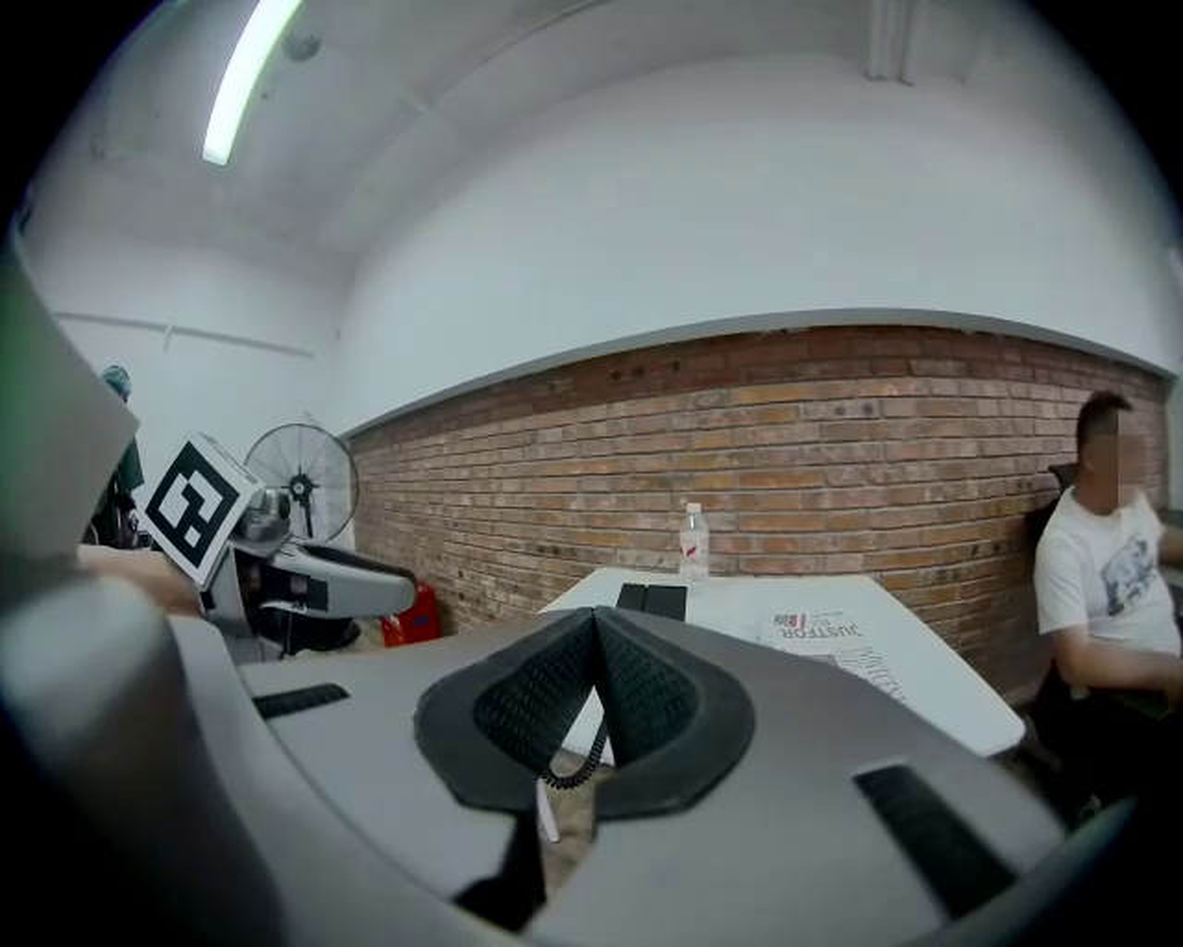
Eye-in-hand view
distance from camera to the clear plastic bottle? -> About 0.62 m.
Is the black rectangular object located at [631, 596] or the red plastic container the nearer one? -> The black rectangular object.
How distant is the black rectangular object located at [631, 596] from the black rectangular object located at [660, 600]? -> About 0.05 m.
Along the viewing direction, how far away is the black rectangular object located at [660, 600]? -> About 0.45 m.
